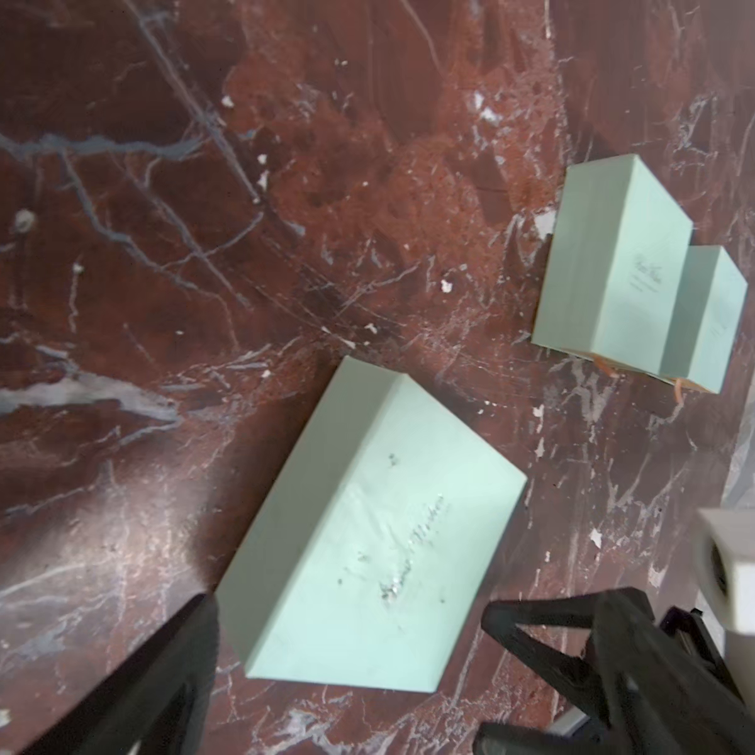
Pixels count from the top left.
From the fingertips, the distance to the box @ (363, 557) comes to 5 centimetres.
